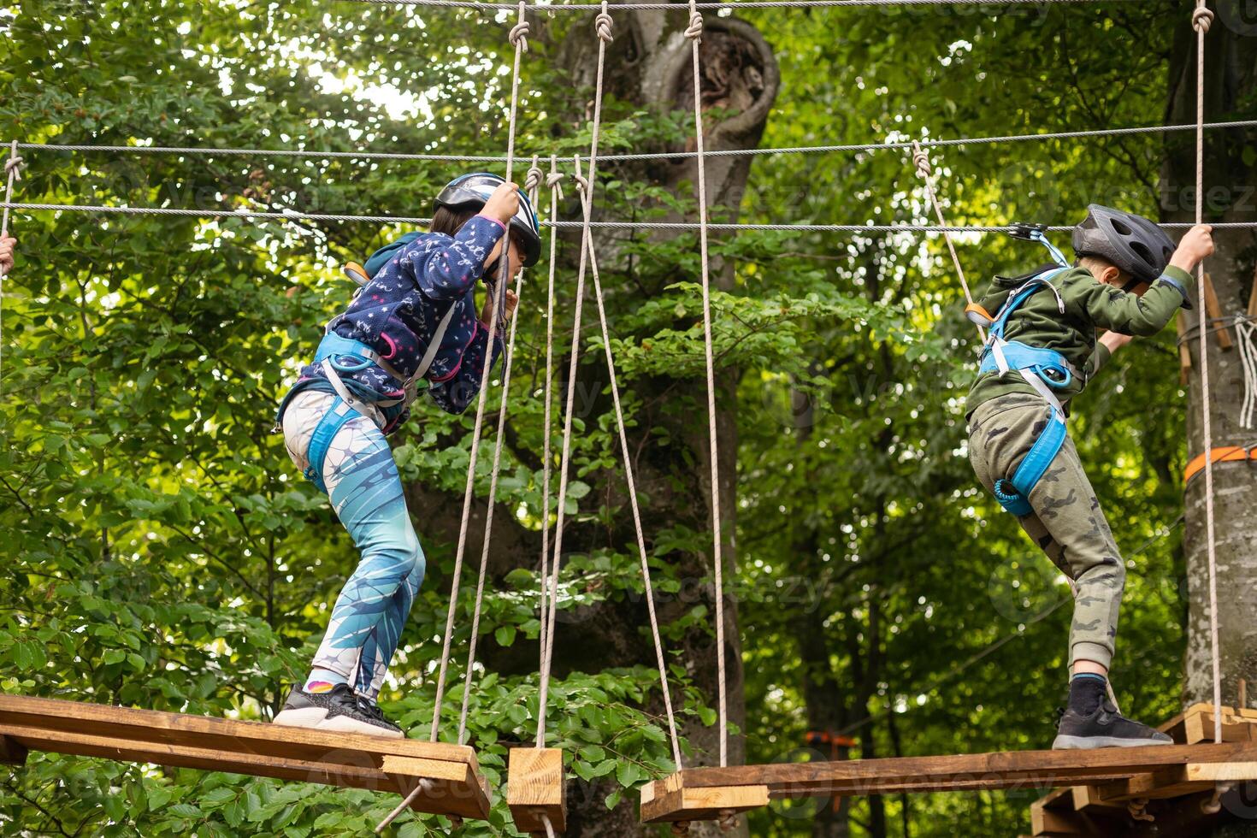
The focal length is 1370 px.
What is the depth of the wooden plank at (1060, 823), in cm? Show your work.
Opposite edges: (1031, 829), (1089, 829)
Actual size ≈ 19.7 cm
Size in pixels = 1089 − 1031 = 58 px
Distance = focal length × actual size / size in pixels = 1370 × 19.7 / 58 = 465.3 cm
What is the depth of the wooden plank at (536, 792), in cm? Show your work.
Opposite edges: (536, 747), (536, 835)
Actual size ≈ 19.8 cm
Size in pixels = 835 − 747 = 88 px
Distance = focal length × actual size / size in pixels = 1370 × 19.8 / 88 = 308.2 cm
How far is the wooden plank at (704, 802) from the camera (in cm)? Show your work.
Opposite edges: (640, 802), (769, 802)
Actual size ≈ 28.3 cm
Size in pixels = 769 − 640 = 129 px
Distance = focal length × actual size / size in pixels = 1370 × 28.3 / 129 = 300.6 cm
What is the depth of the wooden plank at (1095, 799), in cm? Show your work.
Opposite edges: (1073, 806), (1124, 802)
Actual size ≈ 16.4 cm
Size in pixels = √((1124 − 1073)² + (806 − 802)²) = 51 px
Distance = focal length × actual size / size in pixels = 1370 × 16.4 / 51 = 440.5 cm
